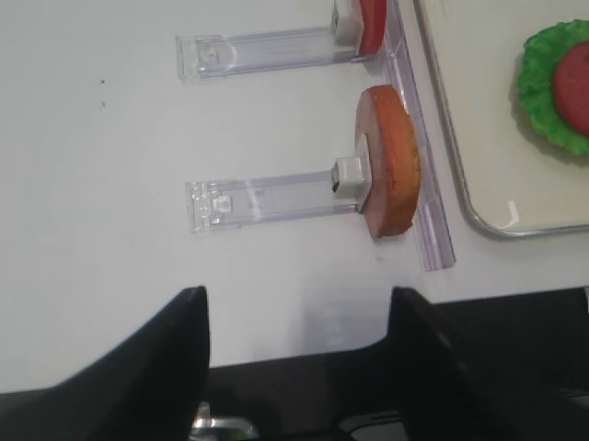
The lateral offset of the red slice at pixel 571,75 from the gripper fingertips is 8 inches to the right.
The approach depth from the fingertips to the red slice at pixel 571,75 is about 10 inches.
